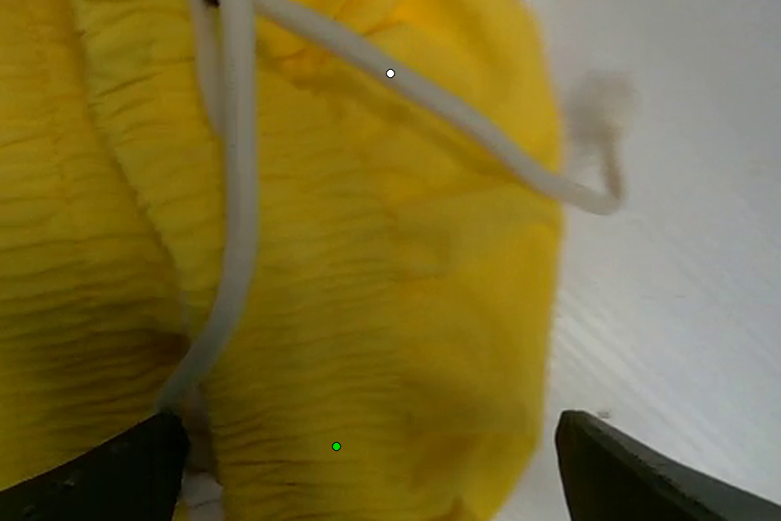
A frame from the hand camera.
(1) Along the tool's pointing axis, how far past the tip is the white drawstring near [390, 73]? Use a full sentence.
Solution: In the pointing direction, the distance still to close between the jaws and the white drawstring near [390, 73] is 0.046 m.
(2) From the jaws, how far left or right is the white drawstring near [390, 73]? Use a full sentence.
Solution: Laterally, the white drawstring near [390, 73] lies away from the gripper tips by 0.006 m right.
